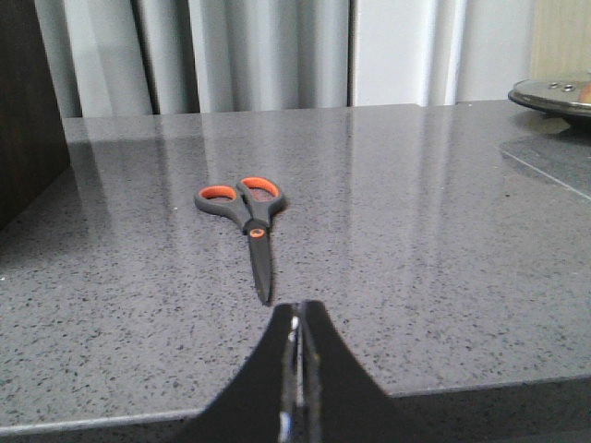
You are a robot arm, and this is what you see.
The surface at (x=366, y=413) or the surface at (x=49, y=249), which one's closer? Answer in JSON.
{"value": "surface at (x=366, y=413)"}
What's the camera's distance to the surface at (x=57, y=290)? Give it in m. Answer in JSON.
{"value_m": 0.294}
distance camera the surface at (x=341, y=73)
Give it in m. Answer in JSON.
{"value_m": 0.779}
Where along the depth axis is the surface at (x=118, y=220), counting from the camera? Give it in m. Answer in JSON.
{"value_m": 0.390}
